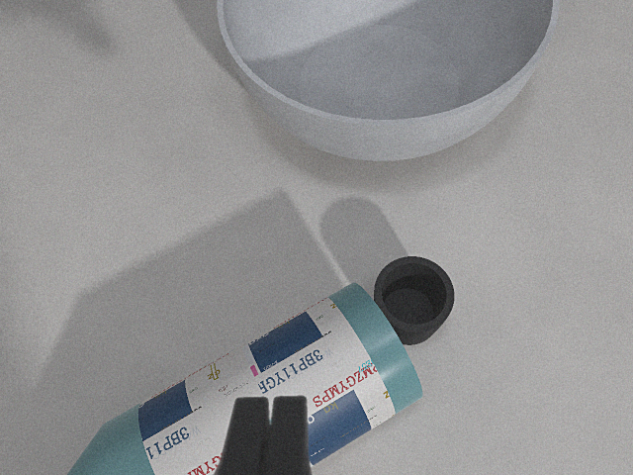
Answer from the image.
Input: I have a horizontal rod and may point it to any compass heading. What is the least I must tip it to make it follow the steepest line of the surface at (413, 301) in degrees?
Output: 0
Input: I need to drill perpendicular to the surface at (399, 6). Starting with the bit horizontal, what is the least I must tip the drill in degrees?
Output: 46
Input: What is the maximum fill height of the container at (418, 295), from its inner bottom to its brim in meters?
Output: 0.03
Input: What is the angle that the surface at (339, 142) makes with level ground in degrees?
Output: 81
